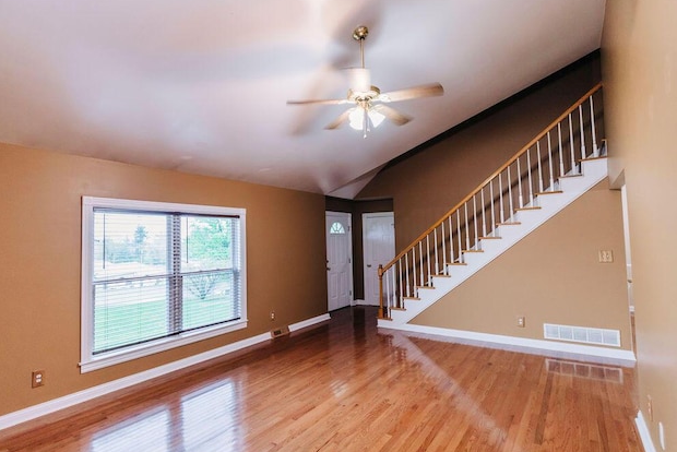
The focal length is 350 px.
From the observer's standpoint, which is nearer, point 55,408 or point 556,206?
point 55,408

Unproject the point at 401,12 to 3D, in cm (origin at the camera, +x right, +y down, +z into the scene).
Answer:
(51, -175, 290)

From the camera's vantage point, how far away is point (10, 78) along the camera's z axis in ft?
8.03

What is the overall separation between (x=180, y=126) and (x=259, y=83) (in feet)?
3.11

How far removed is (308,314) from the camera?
6.26 metres

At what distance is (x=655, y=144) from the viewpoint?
1.86m

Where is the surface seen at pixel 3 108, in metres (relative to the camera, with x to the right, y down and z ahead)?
(-2.54, -0.89, 2.67)

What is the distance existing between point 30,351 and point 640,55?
504 centimetres

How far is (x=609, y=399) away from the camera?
3146mm

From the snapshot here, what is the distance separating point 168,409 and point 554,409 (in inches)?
132

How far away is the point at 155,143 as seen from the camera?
3.65 metres

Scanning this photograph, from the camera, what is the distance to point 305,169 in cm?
541

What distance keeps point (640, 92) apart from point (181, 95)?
3.39m

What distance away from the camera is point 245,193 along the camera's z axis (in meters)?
5.17

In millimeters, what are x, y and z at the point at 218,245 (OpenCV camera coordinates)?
(-1644, 262, 4852)

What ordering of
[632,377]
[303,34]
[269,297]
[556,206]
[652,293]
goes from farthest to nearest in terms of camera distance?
[269,297]
[556,206]
[632,377]
[303,34]
[652,293]

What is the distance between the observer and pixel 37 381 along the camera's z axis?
3115 mm

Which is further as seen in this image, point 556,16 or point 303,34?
point 556,16

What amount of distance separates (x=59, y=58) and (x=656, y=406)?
14.7 ft

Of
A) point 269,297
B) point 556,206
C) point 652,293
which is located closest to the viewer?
point 652,293

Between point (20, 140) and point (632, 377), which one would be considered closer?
point (20, 140)

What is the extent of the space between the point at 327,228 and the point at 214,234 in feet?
9.40

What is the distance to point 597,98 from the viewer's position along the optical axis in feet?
16.7
